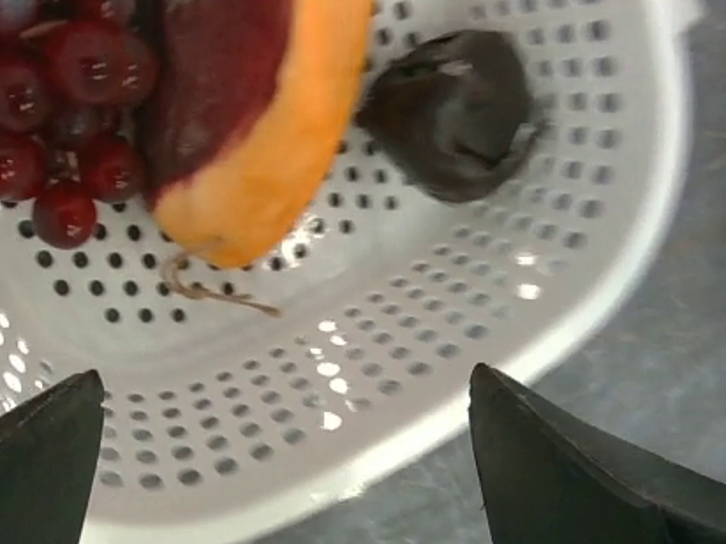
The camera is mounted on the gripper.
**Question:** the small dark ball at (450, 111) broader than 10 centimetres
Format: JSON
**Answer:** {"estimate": false}

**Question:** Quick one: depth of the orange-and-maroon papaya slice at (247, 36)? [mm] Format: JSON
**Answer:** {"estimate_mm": 223}

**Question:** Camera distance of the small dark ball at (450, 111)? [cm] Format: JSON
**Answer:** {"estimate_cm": 22.2}

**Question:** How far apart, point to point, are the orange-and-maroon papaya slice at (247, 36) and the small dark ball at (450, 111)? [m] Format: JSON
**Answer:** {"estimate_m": 0.070}

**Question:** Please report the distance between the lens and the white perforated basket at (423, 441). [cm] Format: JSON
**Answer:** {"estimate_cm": 21.2}

